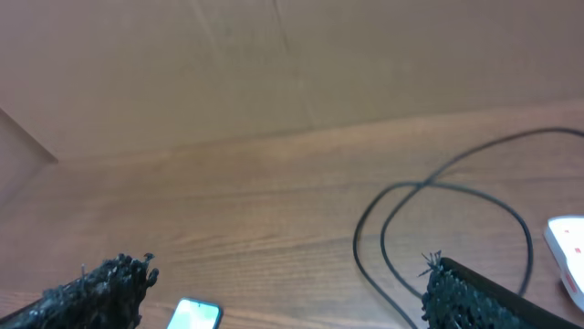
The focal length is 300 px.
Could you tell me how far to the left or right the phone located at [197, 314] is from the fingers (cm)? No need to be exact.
13 centimeters left.
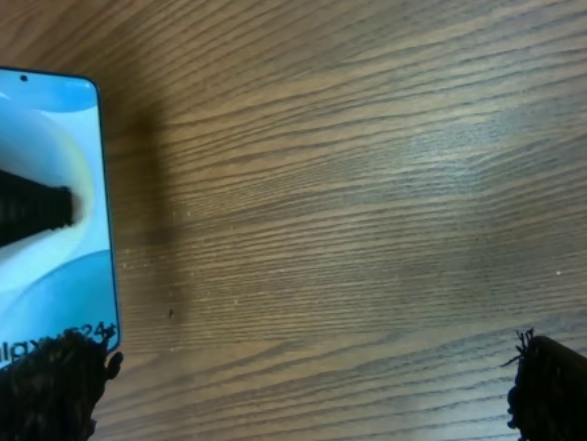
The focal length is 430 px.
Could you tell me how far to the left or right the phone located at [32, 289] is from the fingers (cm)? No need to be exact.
14 centimeters left.
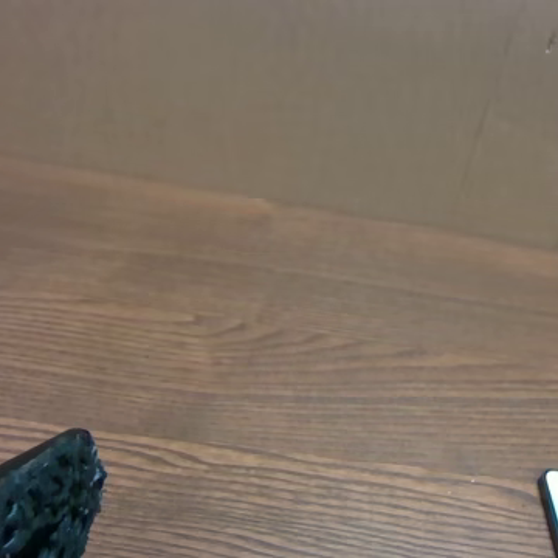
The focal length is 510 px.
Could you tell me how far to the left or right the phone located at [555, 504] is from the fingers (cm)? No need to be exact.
12 centimeters right.
